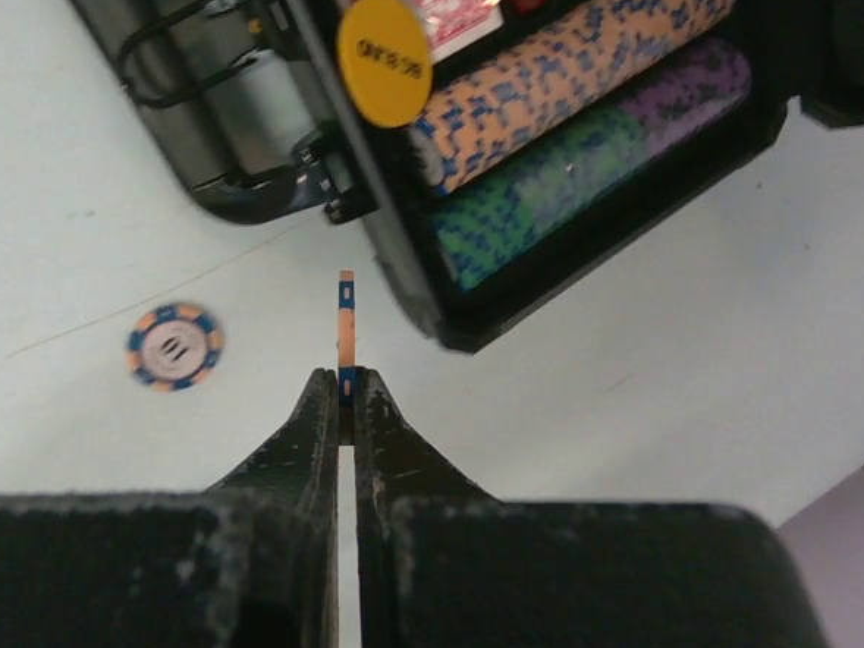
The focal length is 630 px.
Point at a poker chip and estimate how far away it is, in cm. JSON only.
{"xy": [173, 339], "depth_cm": 27.8}
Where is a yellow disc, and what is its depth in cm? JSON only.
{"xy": [382, 38], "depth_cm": 23.2}
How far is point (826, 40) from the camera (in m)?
0.29
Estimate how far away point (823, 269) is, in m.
0.45
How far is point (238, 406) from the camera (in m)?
0.30
